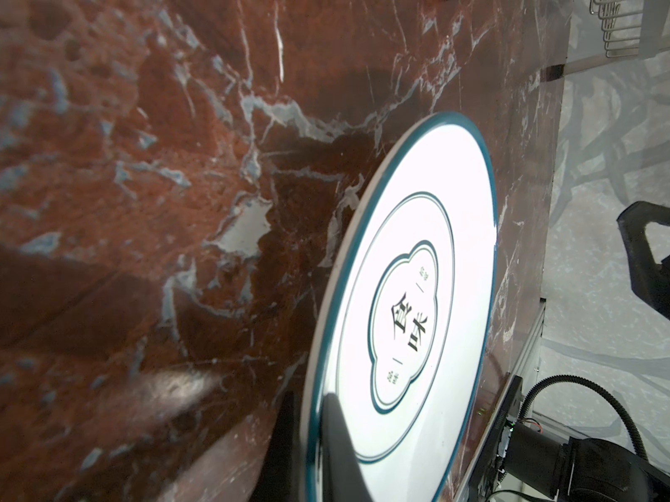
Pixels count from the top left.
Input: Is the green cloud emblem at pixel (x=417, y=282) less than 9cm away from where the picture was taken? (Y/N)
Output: N
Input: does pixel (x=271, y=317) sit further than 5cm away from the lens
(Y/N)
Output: Y
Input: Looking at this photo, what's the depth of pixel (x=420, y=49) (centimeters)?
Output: ~14.6cm
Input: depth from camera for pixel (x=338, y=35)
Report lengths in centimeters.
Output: ~10.5cm
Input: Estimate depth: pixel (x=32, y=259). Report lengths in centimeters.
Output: ~5.3cm
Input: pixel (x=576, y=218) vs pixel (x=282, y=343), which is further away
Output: Pixel (x=576, y=218)
